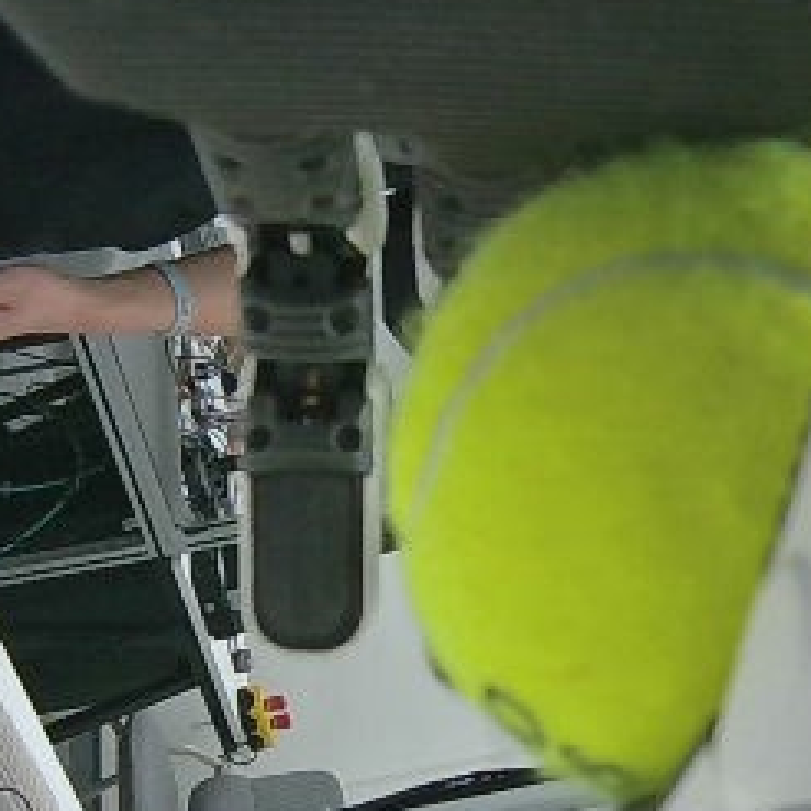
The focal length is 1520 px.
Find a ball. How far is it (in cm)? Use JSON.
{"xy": [644, 440], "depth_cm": 12.9}
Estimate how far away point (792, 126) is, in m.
0.122
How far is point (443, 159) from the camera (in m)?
0.131
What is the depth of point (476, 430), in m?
0.134
